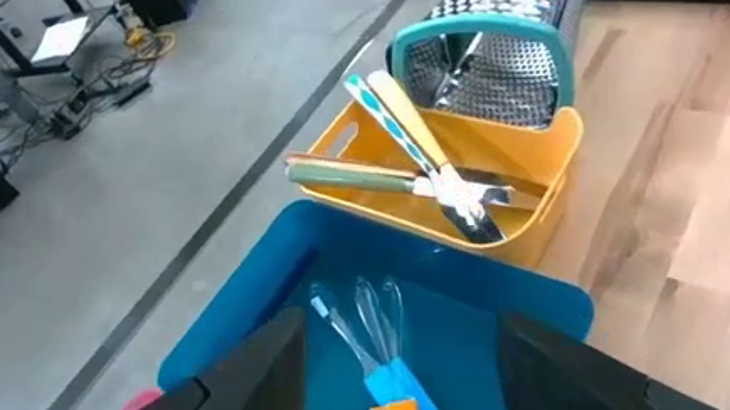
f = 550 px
Quick one: depth of the whisk located at x=375, y=325?
Answer: 42.8cm
Where along the depth axis is the point at x=566, y=399, counting from the camera?
Answer: 7.7cm
How much is the distance from the point at x=488, y=54 to the whisk located at x=375, y=325?
Answer: 33.1cm
Which of the point at x=115, y=232 and the orange tray located at x=550, y=199 is at the greater distance from the camera?
Answer: the point at x=115, y=232
Depth-wise, which is further back, the point at x=271, y=219 or the point at x=527, y=153?
Answer: the point at x=271, y=219
